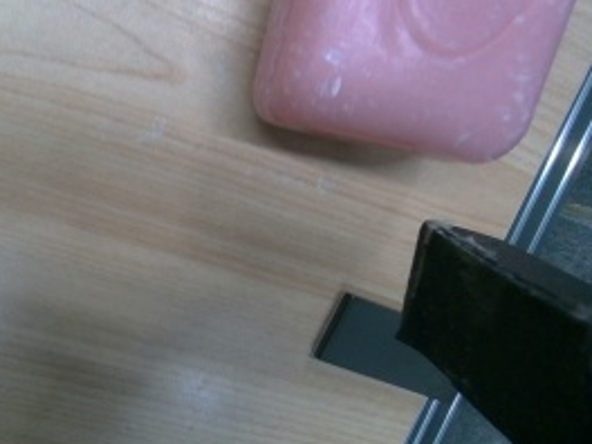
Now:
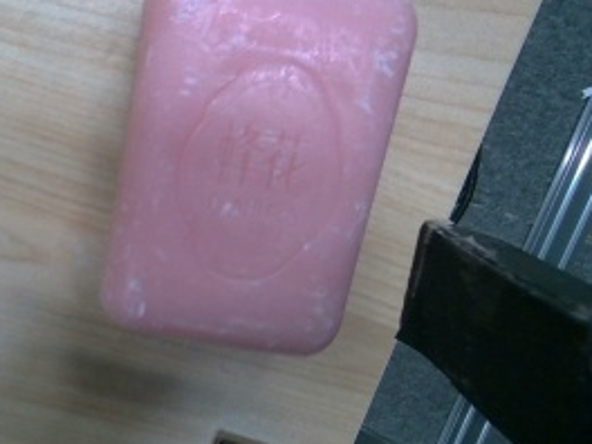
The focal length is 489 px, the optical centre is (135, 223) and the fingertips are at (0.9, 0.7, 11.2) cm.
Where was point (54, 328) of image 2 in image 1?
[184, 159]
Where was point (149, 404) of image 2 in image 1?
[275, 251]
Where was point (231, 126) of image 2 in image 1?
out of view
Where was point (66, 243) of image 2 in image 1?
[205, 60]
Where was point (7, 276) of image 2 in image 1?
[137, 96]
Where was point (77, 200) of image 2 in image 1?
[222, 11]
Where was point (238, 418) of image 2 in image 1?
[367, 268]
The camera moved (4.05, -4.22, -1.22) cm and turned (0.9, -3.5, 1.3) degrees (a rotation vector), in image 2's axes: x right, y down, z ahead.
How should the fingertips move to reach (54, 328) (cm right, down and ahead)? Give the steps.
Same point in image 1: (184, 159)
Lens distortion: small
With the camera's turn undone = (184, 159) rotated by (-0.9, 3.5, -1.3) degrees = (213, 165)
Parallax in y = 165 - 328 = -163 px
Pixels from centre = 165 - 223 = -58 px
Depth = (focal length * move down - pixels from centre * move ahead) / parallax = (489 * (-4.22) - (-58) * (-1.22)) / (-163) = (-2063.58 - 70.76) / (-163) = -2134.34 / (-163) = 13.1 cm
Right of the camera = (x - centre x) * depth / focal length = (54 - 135) * 13.1 / 489 = -2.2 cm
Down from the camera = (y - centre y) * depth / focal length = (328 - 223) * 13.1 / 489 = 2.8 cm
Offset = (right, down, depth) - fingertips = (-2.2, 2.8, 13.1) - (0.9, 0.7, 11.2) = (-3.1, 2.1, 1.9) cm
Is that point where the fingertips would close? no
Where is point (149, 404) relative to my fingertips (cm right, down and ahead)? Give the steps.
Same point in image 1: (275, 251)
Lens distortion: small
With the camera's turn undone = (275, 251) rotated by (-0.9, 3.5, -1.3) degrees = (309, 256)
Parallax in x = 309 - 149 = 160 px
Pixels from centre = 309 - 135 = 174 px
Depth = (focal length * move right - pixels from centre * move ahead) / parallax = (489 * 4.05 - 174 * (-1.22)) / 160 = (1980.45 - (-212.28)) / 160 = 2192.73 / 160 = 13.7 cm
Right of the camera = (x - centre x) * depth / focal length = (149 - 135) * 13.7 / 489 = 0.4 cm
Down from the camera = (y - centre y) * depth / focal length = (404 - 223) * 13.7 / 489 = 5.1 cm
Offset = (right, down, depth) - fingertips = (0.4, 5.1, 13.7) - (0.9, 0.7, 11.2) = (-0.5, 4.4, 2.5) cm
Is that point where the fingertips would close? no
